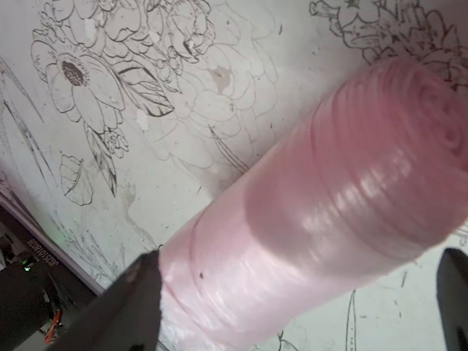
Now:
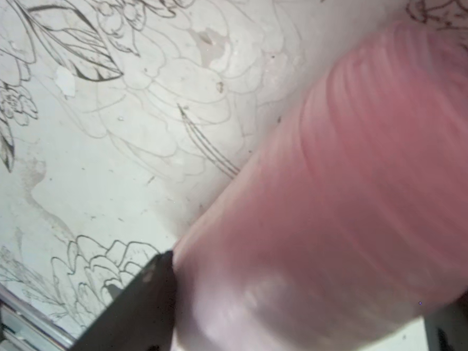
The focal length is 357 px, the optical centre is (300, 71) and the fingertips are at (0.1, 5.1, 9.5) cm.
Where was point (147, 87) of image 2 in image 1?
[189, 115]
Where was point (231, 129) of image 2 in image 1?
[243, 138]
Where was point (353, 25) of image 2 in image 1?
[300, 46]
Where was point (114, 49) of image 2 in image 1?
[167, 91]
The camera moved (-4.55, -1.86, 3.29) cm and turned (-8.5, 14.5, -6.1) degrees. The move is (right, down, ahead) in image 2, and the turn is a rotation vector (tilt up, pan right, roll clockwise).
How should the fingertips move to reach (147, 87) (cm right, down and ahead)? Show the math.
Match in image 1: (189, 115)
Lens distortion: small
Without the rotation = (189, 115) rotated by (8.5, -14.5, 6.1) degrees = (78, 45)
Parallax in x = 78 - 147 = -69 px
Pixels from centre = 78 - 300 = -222 px
Depth = (focal length × move right - pixels from centre × move ahead) / parallax = (357 × (-4.55) - (-222) × 3.29) / (-69) = (-1624.35 - (-730.38)) / (-69) = -893.97 / (-69) = 13.0 cm
Right of the camera = (x - centre x) × depth / focal length = (147 - 300) × 13.0 / 357 = -5.6 cm
Down from the camera = (y - centre y) × depth / focal length = (87 - 71) × 13.0 / 357 = 0.6 cm
Offset = (right, down, depth) - fingertips = (-5.6, 0.6, 13.0) - (0.1, 5.1, 9.5) = (-5.7, -4.5, 3.5) cm
Between the fingers? no
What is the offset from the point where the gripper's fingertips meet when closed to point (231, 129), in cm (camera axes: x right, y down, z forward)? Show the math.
Match in image 1: (243, 138)
Lens distortion: small
Without the rotation = (243, 138) rotated by (8.5, -14.5, 6.1) degrees = (141, 75)
Parallax in x = 141 - 231 = -90 px
Pixels from centre = 141 - 300 = -159 px
Depth = (focal length × move right - pixels from centre × move ahead) / parallax = (357 × (-4.55) - (-159) × 3.29) / (-90) = (-1624.35 - (-523.11)) / (-90) = -1101.24 / (-90) = 12.2 cm
Right of the camera = (x - centre x) × depth / focal length = (231 - 300) × 12.2 / 357 = -2.4 cm
Down from the camera = (y - centre y) × depth / focal length = (129 - 71) × 12.2 / 357 = 2.0 cm
Offset = (right, down, depth) - fingertips = (-2.4, 2.0, 12.2) - (0.1, 5.1, 9.5) = (-2.5, -3.1, 2.7) cm
Between the fingers? no
